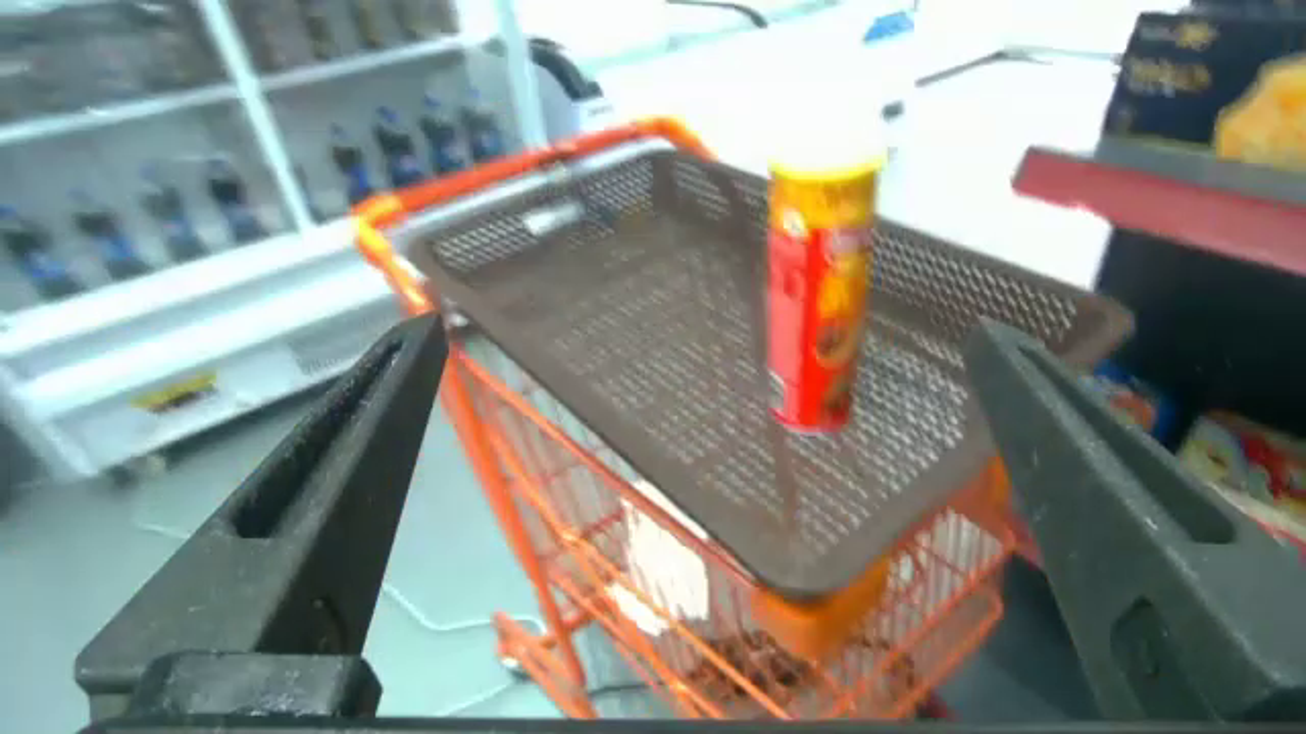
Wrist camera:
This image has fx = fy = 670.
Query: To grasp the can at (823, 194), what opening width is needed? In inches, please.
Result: 2.6in
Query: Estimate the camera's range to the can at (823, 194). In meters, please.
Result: 0.389m
